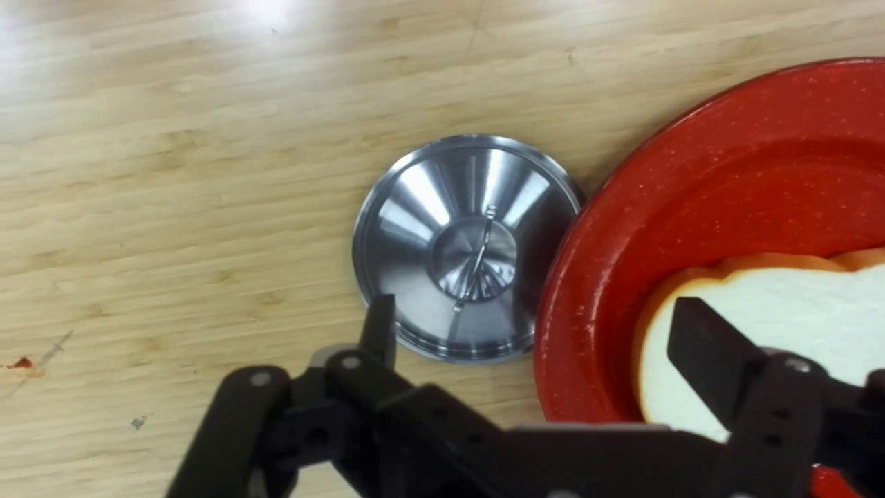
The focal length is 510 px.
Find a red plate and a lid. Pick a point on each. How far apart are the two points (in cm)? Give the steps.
Red plate: at (726, 187), depth ≈ 24.9 cm
Lid: at (469, 249), depth ≈ 25.5 cm
Gap across the image ≈ 13.0 cm
Depth gap = 25.5 - 24.9 = 0.6 cm
Total distance = √(gap across the image² + depth gap²) = √(13.0² + 0.6²) = 13.0 cm
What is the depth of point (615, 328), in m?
0.27
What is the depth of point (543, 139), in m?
0.24
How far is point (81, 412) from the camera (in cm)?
29.1
